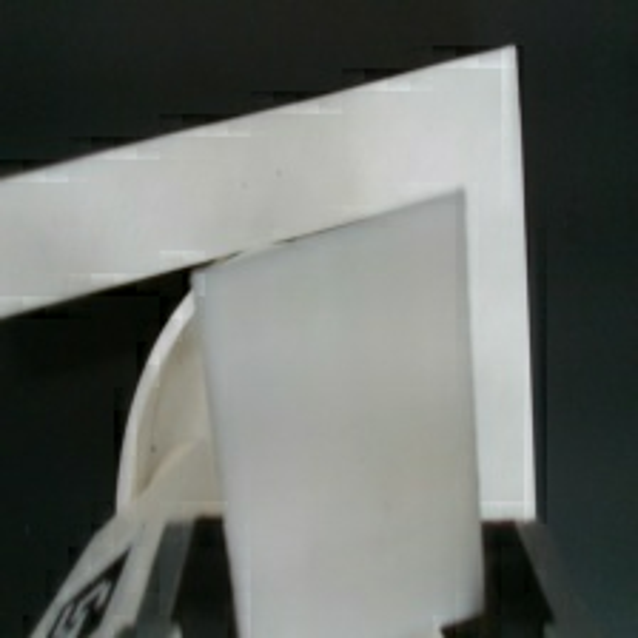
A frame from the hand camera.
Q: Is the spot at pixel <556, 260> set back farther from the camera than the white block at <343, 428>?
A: yes
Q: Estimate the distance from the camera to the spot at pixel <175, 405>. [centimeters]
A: 14.7 cm
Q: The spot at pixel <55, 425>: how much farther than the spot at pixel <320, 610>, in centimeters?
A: 8.9 cm
